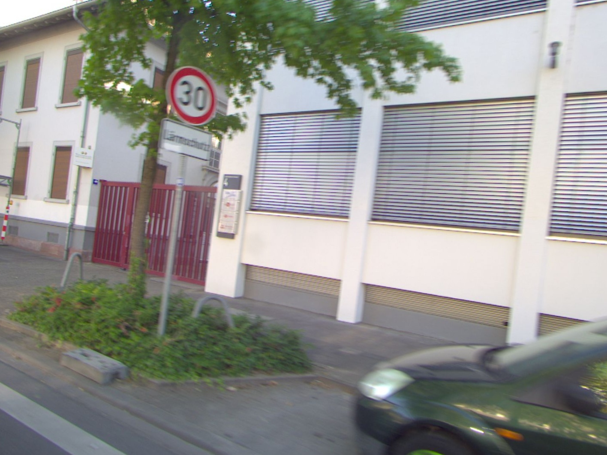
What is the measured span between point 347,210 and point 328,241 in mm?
776

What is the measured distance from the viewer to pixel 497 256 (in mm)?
7314

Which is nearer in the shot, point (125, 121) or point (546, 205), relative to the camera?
point (125, 121)

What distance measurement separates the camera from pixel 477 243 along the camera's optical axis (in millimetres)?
7500

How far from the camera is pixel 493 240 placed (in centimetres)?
738

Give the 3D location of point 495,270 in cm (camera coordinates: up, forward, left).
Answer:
(-73, 729, -333)

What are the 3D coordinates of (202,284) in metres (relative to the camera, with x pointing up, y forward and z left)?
(-1.46, 11.16, 2.68)

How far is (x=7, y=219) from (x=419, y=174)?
15.0 meters

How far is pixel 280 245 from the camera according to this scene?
9.68 m

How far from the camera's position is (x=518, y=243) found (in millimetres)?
7156

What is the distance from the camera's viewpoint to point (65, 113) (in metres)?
14.9

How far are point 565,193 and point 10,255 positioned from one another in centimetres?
1551

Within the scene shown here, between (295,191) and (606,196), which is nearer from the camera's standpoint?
(606,196)

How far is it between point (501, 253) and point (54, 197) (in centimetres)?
1430

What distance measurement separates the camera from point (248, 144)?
1037 cm

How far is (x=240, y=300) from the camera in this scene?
1016 centimetres

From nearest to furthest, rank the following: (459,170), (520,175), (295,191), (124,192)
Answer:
(520,175), (459,170), (295,191), (124,192)

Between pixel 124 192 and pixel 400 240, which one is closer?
pixel 400 240

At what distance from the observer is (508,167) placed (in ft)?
24.5

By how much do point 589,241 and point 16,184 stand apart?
1838 centimetres

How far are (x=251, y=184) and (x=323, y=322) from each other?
3779 millimetres

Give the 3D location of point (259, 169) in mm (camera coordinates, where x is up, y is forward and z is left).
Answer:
(1347, 10331, 1078)

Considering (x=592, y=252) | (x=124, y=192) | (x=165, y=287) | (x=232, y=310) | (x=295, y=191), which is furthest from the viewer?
(x=124, y=192)
